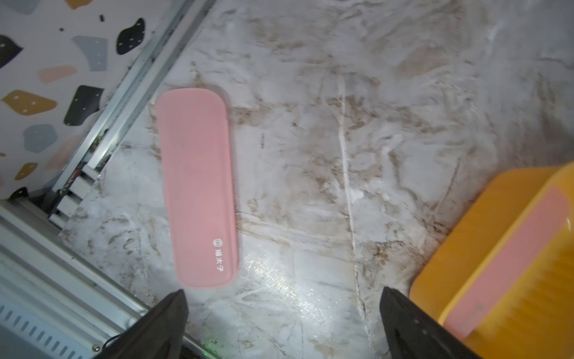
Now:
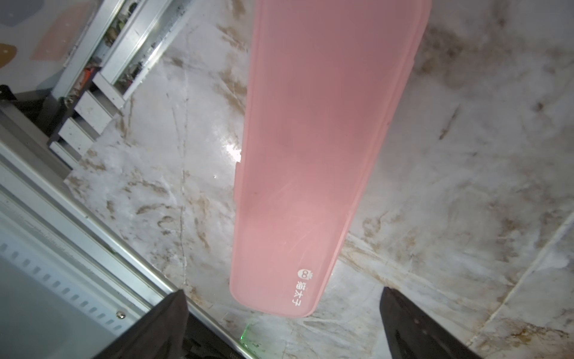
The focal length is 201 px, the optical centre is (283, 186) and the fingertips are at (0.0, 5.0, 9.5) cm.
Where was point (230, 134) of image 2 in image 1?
[161, 174]
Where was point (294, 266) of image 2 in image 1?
[210, 240]
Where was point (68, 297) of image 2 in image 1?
[49, 346]
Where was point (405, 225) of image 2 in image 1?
[270, 197]
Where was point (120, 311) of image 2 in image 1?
[96, 344]
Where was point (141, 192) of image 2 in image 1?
[111, 226]
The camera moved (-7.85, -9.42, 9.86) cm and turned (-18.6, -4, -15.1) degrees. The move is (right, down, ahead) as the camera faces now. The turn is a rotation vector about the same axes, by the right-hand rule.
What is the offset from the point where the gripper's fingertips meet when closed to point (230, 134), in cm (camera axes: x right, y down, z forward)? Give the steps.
Same point in image 1: (161, 174)
Lens distortion: small
With the camera's turn undone = (161, 174) rotated by (18.6, 4, 15.1) degrees = (185, 75)
Parallax in y = 75 − 134 = -59 px
Pixels from centre = 75 − 186 = -111 px
Depth = (focal length × move down − pixels from centre × move ahead) ÷ parallax = (201 × (-9.42) − (-111) × 9.86) ÷ (-59) = (-1893.42 − (-1094.46)) ÷ (-59) = -798.96 ÷ (-59) = 13.5 cm
Right of the camera ≈ -3.6 cm
Down from the camera ≈ -3.3 cm
Offset = (right, down, depth) − fingertips = (-3.6, -3.3, 13.5) − (0.0, 5.0, 9.5) = (-3.6, -8.3, 4.0) cm
Between the fingers? no
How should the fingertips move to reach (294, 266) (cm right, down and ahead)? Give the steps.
Same point in image 1: (210, 240)
Lens distortion: small
With the camera's turn undone = (210, 240) rotated by (18.6, 4, 15.1) degrees = (224, 156)
Parallax in y = 156 − 266 = -110 px
Pixels from centre = 156 − 186 = -30 px
Depth = (focal length × move down − pixels from centre × move ahead) ÷ parallax = (201 × (-9.42) − (-30) × 9.86) ÷ (-110) = (-1893.42 − (-295.8)) ÷ (-110) = -1597.62 ÷ (-110) = 14.5 cm
Right of the camera ≈ 0.8 cm
Down from the camera ≈ 5.4 cm
Offset = (right, down, depth) − fingertips = (0.8, 5.4, 14.5) − (0.0, 5.0, 9.5) = (0.8, 0.4, 5.0) cm
Between the fingers? no
